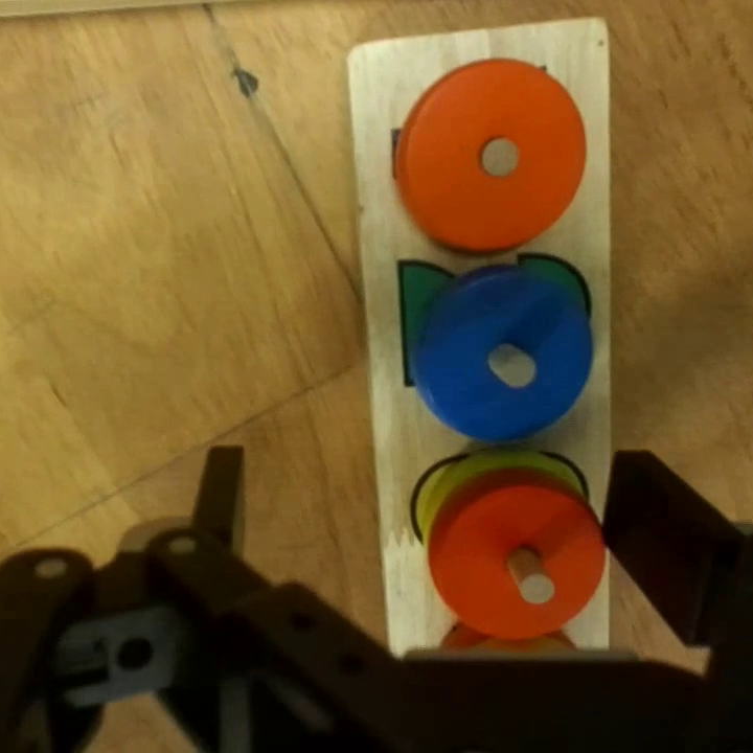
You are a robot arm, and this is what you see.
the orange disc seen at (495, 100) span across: 0.037 meters
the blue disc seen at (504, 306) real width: 0.036 meters
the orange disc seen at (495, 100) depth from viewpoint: 0.148 meters
